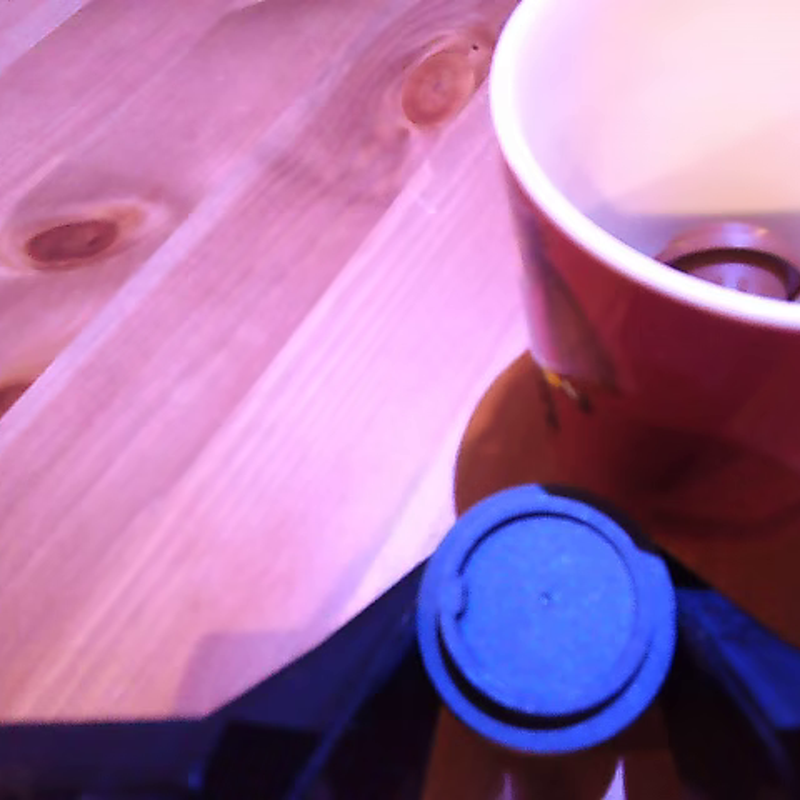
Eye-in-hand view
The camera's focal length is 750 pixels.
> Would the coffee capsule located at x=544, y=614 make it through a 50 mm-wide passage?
yes
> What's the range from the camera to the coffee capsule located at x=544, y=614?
roughly 94 mm
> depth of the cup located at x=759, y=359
roughly 84 mm
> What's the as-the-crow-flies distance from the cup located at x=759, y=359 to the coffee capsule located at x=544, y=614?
roughly 40 mm
